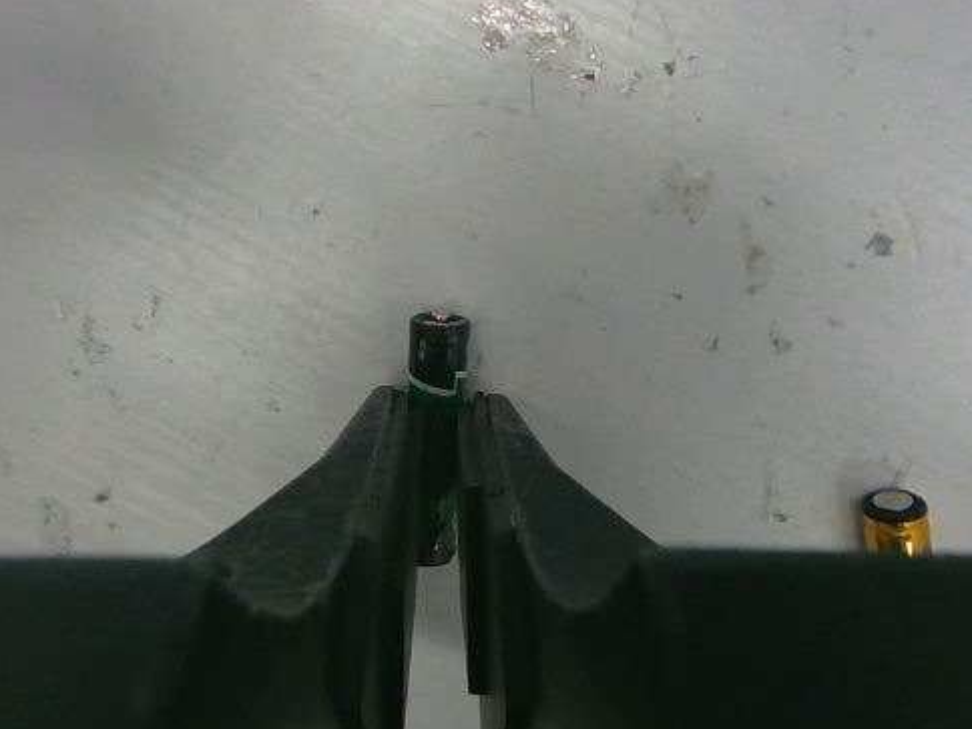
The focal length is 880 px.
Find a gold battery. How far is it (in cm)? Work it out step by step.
Position in the image: (890, 511)
Opposite edges: (862, 522), (928, 522)
Apparent size = 928 − 862 = 66 px
Physical size ≈ 1.1 cm
Depth = focal length × physical size / apparent size = 880 × 1.1 / 66 = 14.7 cm
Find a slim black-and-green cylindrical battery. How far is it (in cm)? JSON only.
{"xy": [440, 330], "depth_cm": 14.2}
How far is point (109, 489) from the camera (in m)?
0.159
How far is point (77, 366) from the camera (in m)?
0.154
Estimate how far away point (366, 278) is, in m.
0.147
